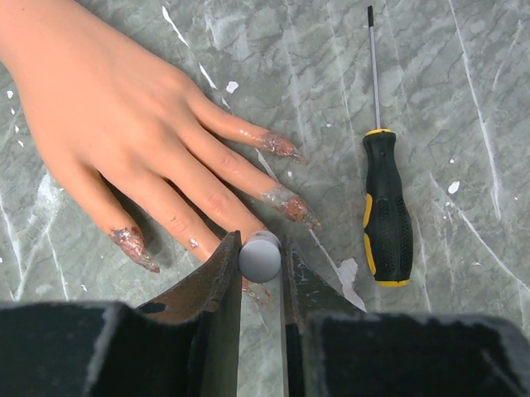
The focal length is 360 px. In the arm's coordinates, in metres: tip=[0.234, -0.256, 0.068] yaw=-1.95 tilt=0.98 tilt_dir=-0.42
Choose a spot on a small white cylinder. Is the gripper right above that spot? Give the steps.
Small white cylinder: pixel (259, 254)
Where the gripper would land: (265, 242)
Offset right in the picture ~ -0.002 m
Offset up in the picture ~ -0.003 m
Picture right, in the arm's axes = (cos(yaw), sin(yaw)) = (cos(-1.95), sin(-1.95)) = (-0.370, -0.929)
Picture up, in the arm's axes = (-sin(yaw), cos(yaw)) = (0.929, -0.370)
Move = offset right * picture right + offset up * picture up = -0.002 * (-0.370, -0.929) + (-0.003) * (0.929, -0.370) = (-0.002, 0.003) m
Goal = tip + move = (0.234, -0.256) + (-0.002, 0.003) = (0.232, -0.253) m
Distance to move = sqrt((-0.002)**2 + 0.003**2) = 0.004 m
Lined up (within 0.02 m)? 0.004 < 0.02, so yes
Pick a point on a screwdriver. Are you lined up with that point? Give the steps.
Screwdriver: pixel (387, 217)
Where the gripper would land: (265, 242)
Offset right in the picture ~ 0.064 m
Offset up in the picture ~ 0.013 m
Picture right, in the arm's axes = (cos(yaw), sin(yaw)) = (cos(-1.95), sin(-1.95)) = (-0.370, -0.929)
Picture up, in the arm's axes = (-sin(yaw), cos(yaw)) = (0.929, -0.370)
Move = offset right * picture right + offset up * picture up = 0.064 * (-0.370, -0.929) + 0.013 * (0.929, -0.370) = (-0.012, -0.064) m
Goal = tip + move = (0.234, -0.256) + (-0.012, -0.064) = (0.222, -0.320) m
Distance to move = sqrt((-0.012)**2 + (-0.064)**2) = 0.065 m
Lined up (within 0.02 m)? 0.065 >= 0.02, so no
